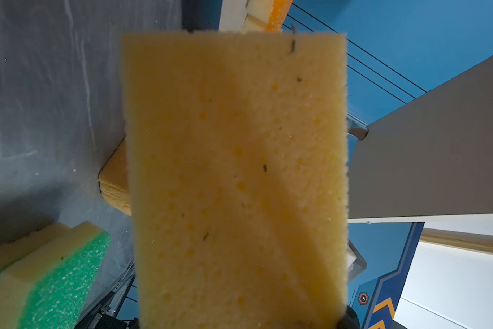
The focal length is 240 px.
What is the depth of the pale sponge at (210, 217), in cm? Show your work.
Real size: about 6.6 cm
Edge pixels: (132, 218), (346, 216)
Size in pixels = sqrt((346 - 132)^2 + (218 - 216)^2) = 214 px
Depth = focal length * real size / size in pixels = 240 * 6.6 / 214 = 7.4 cm
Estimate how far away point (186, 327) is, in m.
0.077
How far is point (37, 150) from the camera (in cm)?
13.2
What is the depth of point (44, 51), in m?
0.108
